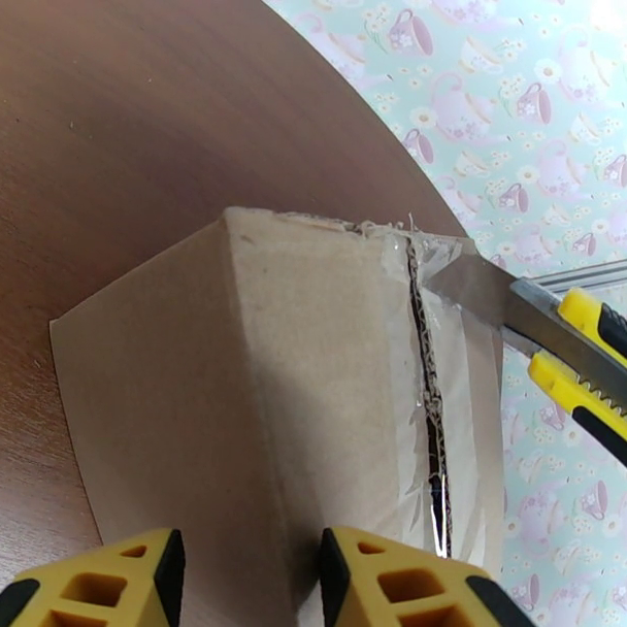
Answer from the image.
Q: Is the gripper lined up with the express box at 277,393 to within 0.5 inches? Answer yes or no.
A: no
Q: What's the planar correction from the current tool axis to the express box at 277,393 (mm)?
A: right by 2 and up by 33
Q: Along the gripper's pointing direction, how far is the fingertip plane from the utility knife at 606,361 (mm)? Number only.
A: 9
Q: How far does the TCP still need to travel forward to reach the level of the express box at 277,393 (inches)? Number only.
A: 0.5
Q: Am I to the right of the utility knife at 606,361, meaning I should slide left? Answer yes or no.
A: no
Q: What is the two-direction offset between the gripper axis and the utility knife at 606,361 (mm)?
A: right by 86 and up by 39
